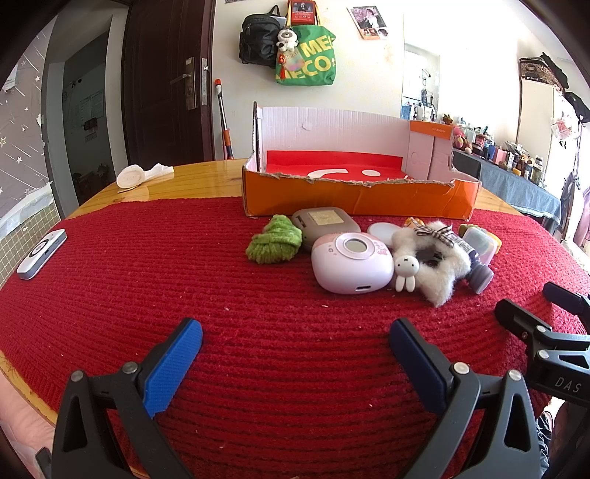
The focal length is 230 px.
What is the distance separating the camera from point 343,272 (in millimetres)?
124

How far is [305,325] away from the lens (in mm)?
117

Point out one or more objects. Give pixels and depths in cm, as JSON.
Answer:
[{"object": "white tissue wad", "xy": [141, 174], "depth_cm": 35.4}, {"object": "red knitted mat", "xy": [184, 265], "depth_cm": 15.6}, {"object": "orange box", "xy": [354, 199], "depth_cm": 20.0}]

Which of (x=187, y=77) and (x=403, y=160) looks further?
(x=187, y=77)

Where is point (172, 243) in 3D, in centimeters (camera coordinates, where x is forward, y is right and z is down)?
(18.1, -11.1, -1.1)

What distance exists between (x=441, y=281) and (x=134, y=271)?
22.5 cm

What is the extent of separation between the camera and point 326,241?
0.140 m

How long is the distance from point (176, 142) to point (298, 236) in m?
1.109

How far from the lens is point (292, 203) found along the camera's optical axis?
7.97 inches

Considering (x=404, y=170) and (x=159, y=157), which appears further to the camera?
(x=159, y=157)

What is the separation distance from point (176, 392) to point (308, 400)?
0.201 ft

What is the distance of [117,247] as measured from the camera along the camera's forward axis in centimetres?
17.6

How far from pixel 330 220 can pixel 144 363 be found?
0.503 ft

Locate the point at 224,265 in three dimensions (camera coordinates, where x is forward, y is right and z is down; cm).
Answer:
(15.7, -5.1, 0.7)

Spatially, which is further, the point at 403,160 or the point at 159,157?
the point at 159,157

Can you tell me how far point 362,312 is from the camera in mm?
124

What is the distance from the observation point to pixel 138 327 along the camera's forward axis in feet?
0.352

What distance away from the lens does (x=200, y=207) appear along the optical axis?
242mm
